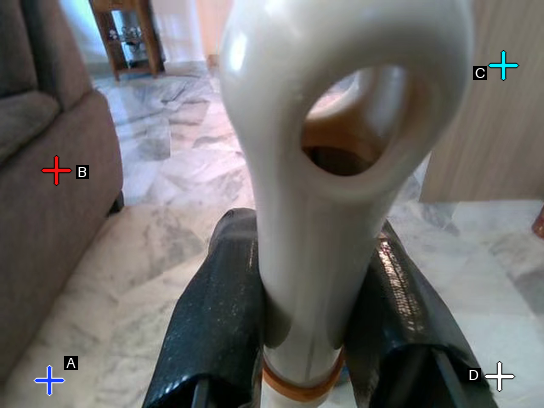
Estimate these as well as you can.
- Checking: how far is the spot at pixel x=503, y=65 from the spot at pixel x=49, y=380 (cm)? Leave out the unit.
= 146.2
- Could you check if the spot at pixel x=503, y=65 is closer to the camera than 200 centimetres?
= Yes
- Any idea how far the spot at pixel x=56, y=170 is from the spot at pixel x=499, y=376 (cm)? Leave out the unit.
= 121.6
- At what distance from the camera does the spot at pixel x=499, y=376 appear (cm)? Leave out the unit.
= 80.8
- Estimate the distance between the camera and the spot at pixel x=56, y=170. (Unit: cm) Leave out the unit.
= 91.7
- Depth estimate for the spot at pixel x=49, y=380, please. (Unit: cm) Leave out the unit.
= 86.6
